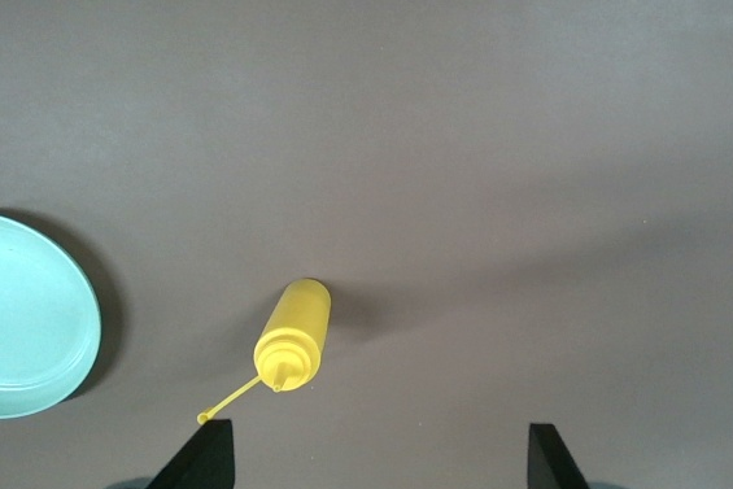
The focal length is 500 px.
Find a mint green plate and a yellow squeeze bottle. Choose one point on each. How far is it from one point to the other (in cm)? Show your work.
Mint green plate: pixel (49, 317), depth ≈ 47.2 cm
Yellow squeeze bottle: pixel (289, 345), depth ≈ 35.5 cm
Difference across the image ≈ 25.9 cm
Depth difference = 47.2 - 35.5 = 11.7 cm
Straight-line distance = √(difference across the image² + depth difference²) = √(25.9² + 11.7²) = 28.4 cm
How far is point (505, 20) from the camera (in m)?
0.452
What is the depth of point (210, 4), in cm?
43.0
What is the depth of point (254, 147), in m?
0.459
